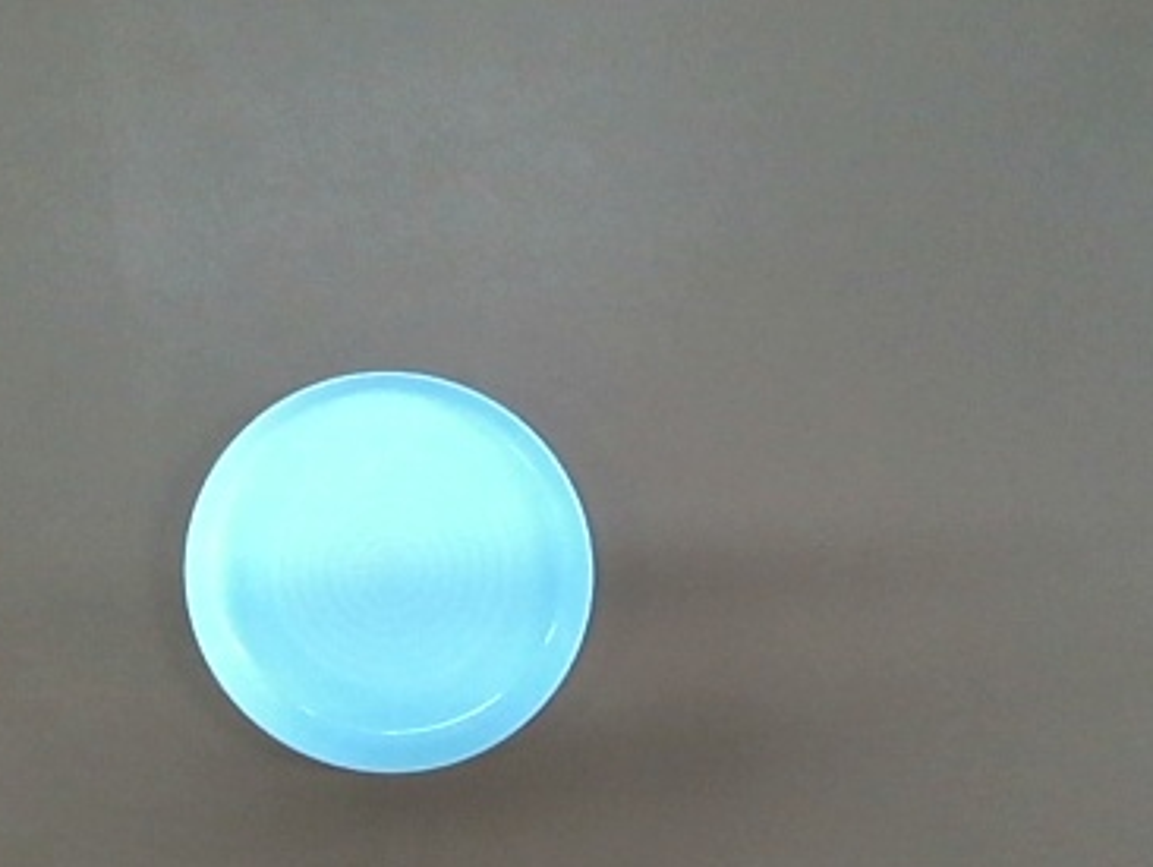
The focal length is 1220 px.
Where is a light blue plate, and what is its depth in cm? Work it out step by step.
Pixel: (389, 569)
Endpoints: (187, 572), (593, 572)
Size in pixels = 593 - 187 = 406 px
True size ≈ 18.5 cm
Depth = focal length × true size / size in pixels = 1220 × 18.5 / 406 = 55.6 cm
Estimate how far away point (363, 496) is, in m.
0.56
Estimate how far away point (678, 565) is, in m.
0.57
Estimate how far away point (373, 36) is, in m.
0.52
